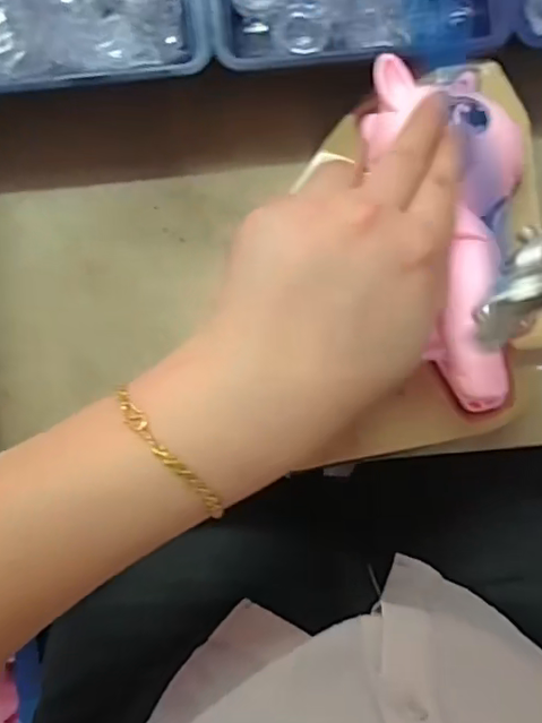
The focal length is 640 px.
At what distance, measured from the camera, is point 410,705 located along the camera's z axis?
0.241 metres

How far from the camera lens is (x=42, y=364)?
0.339 m

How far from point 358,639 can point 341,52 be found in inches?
10.90

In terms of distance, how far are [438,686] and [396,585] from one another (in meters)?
0.101

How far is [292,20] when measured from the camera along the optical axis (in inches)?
12.26

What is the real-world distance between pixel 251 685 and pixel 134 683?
5.29 inches

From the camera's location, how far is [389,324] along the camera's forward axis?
8.45 inches

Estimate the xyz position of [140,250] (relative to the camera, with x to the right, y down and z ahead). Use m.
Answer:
(-0.068, -0.059, 0.347)

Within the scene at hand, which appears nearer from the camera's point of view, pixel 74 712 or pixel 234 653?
pixel 234 653

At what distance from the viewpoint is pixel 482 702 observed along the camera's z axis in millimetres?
243

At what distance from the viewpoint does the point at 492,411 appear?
1.020 ft

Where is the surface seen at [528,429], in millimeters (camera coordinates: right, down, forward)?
(144, 38, 347)

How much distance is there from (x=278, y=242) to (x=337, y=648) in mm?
175

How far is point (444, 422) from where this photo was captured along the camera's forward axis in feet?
1.015

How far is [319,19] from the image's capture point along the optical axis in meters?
0.313

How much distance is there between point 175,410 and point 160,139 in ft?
0.810

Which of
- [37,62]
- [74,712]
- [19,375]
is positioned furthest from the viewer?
[74,712]

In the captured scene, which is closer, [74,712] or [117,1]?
[117,1]

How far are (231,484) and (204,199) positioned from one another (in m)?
0.190

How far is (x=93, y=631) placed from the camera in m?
0.402

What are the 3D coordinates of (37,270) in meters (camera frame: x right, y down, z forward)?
(-0.119, -0.047, 0.342)

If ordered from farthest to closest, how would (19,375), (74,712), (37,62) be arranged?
(74,712), (19,375), (37,62)
